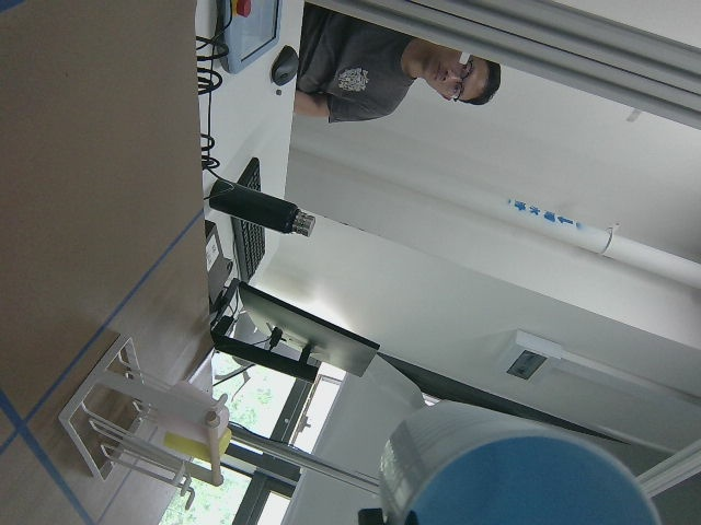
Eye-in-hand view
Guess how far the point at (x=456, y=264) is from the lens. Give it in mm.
2418 millimeters or so.
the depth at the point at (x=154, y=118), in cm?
Maybe 58.5 centimeters.
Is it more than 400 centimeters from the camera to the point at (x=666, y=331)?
Nope
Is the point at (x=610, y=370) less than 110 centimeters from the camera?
Nope
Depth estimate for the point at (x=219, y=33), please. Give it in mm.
That's 841 millimeters.
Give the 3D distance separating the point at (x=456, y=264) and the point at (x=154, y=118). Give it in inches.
Close to 77.9 inches.
